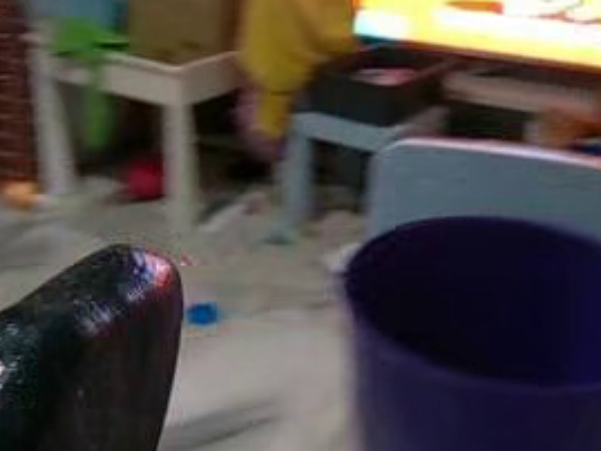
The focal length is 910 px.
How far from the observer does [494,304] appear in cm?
84.2

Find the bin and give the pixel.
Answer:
[508,411]

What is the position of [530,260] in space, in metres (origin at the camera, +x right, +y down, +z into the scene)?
(0.212, 0.032, 0.821)

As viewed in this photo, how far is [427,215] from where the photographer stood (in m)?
0.892

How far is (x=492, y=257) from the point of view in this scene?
2.717 feet

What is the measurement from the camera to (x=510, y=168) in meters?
0.857

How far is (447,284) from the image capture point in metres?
0.833

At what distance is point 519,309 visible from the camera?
2.748 ft

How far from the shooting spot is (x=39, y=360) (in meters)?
0.073

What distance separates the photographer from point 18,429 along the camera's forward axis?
0.067 m
